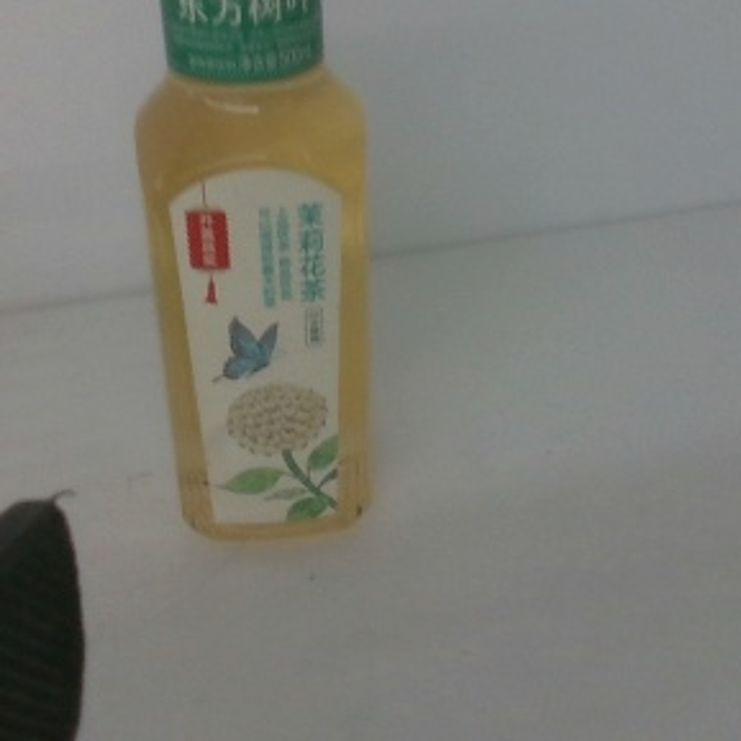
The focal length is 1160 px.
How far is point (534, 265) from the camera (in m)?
0.50
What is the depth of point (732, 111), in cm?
52.1
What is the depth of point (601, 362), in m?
0.44
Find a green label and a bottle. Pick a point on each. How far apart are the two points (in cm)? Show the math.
Green label: at (239, 19), depth ~ 28.3 cm
Bottle: at (249, 129), depth ~ 29.3 cm
Offset across the image ~ 2.6 cm
Depth offset = 29.3 - 28.3 = 1.0 cm
Straight-line distance = sqrt(offset across the image**2 + depth offset**2) = sqrt(2.6**2 + 1.0**2) = 2.8 cm
